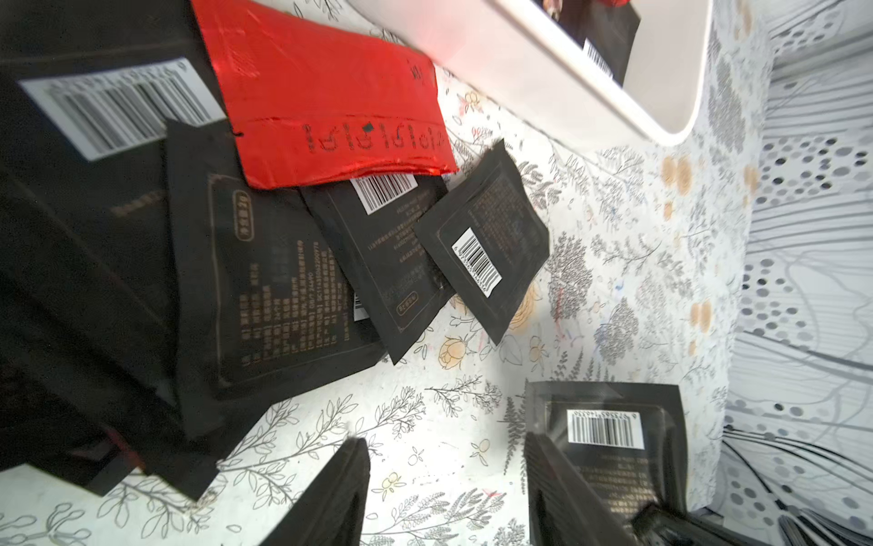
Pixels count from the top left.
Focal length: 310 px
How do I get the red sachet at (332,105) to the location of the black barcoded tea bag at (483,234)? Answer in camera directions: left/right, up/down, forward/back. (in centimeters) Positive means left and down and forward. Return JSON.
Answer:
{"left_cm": -6.2, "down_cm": 3.4, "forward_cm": 6.6}
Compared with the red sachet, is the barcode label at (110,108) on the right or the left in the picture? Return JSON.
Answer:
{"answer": "left"}
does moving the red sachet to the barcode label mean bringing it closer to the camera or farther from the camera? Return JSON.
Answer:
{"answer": "closer"}
